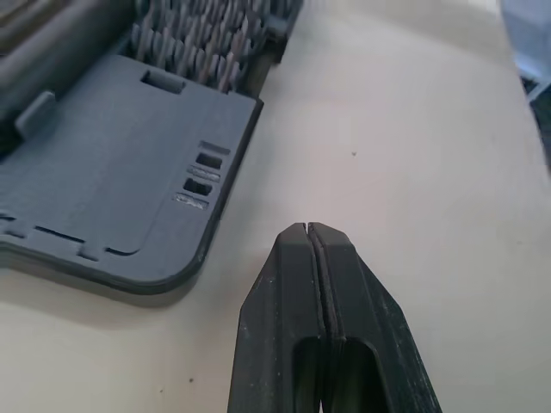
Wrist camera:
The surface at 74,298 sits 0.089 m from the camera.
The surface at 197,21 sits 0.136 m from the camera.
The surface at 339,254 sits 0.073 m from the camera.
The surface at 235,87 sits 0.135 m from the camera.
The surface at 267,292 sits 0.066 m from the camera.
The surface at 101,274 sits 0.081 m from the camera.
